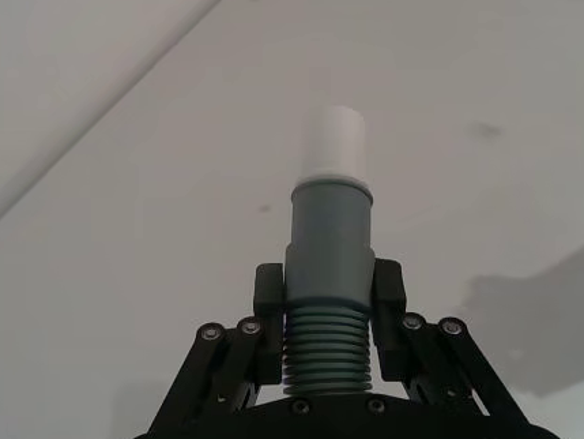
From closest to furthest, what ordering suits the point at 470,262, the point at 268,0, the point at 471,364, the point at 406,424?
the point at 406,424, the point at 471,364, the point at 470,262, the point at 268,0

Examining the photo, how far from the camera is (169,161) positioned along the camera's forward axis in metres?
0.40

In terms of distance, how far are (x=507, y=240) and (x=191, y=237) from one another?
0.656 feet

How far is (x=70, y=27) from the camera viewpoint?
385 mm

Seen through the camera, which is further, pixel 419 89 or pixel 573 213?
pixel 419 89

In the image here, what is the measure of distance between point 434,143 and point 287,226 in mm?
125

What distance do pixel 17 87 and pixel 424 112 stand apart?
0.945 feet

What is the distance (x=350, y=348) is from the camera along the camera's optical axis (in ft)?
0.51

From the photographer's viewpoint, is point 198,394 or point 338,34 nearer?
point 198,394

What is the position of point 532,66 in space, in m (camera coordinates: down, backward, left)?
(-0.124, -0.427, -0.195)

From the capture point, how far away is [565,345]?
28.2 cm

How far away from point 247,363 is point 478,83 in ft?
1.15

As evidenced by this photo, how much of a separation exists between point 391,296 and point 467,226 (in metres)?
0.19

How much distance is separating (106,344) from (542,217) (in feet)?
0.91

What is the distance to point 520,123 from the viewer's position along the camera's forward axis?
1.268 ft

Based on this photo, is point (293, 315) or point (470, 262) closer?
point (293, 315)

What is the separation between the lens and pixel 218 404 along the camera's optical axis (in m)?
0.13

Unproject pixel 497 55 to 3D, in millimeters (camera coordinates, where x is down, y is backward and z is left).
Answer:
(-137, -440, -171)

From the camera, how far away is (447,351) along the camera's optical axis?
14.7 centimetres

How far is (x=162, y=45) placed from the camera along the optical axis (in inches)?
19.34

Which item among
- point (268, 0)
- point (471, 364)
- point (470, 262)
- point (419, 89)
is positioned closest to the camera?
point (471, 364)

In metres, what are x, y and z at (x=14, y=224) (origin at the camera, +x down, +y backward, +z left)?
(0.003, -0.369, 0.189)

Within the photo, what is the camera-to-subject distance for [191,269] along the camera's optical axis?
1.107ft
